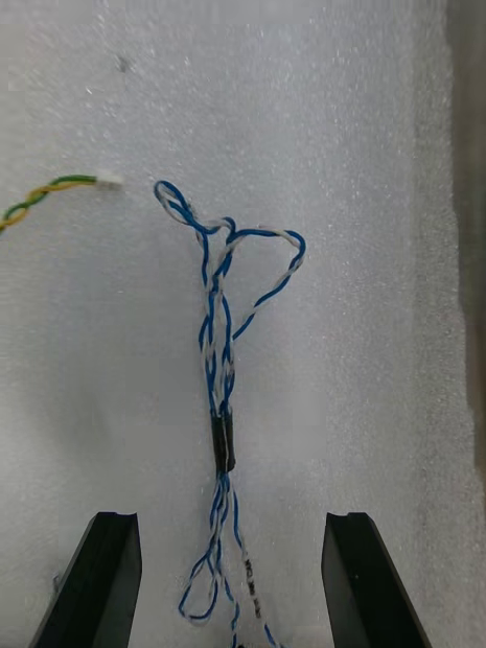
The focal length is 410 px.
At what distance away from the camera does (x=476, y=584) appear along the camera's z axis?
5.19 inches

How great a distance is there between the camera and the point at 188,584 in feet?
0.460

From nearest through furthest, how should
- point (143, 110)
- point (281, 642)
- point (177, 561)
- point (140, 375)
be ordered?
1. point (143, 110)
2. point (140, 375)
3. point (177, 561)
4. point (281, 642)

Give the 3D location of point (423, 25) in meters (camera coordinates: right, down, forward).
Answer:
(0.042, -0.069, 0.096)

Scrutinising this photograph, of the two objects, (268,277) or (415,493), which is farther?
(415,493)

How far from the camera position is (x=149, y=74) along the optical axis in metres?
0.089

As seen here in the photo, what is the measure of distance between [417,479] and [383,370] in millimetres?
44

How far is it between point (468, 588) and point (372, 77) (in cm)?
15.6

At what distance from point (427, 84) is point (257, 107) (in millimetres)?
43

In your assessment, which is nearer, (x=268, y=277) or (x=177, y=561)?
(x=268, y=277)

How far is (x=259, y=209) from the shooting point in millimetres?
104

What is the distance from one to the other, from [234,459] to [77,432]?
4.7 cm

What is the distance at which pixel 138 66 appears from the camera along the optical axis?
3.48 inches

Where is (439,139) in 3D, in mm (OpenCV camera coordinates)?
(49, -46, 104)

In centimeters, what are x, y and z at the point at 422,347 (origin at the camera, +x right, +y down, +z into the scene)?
(5.4, 0.7, 12.6)

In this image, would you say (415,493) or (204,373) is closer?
(204,373)

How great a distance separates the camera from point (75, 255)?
9.9cm

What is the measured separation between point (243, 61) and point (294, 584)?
0.542 ft

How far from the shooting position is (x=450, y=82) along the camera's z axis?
0.097m

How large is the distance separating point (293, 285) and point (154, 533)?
0.090 m

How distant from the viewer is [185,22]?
8.7 cm

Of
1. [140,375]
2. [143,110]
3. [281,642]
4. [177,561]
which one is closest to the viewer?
[143,110]

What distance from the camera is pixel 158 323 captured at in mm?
109
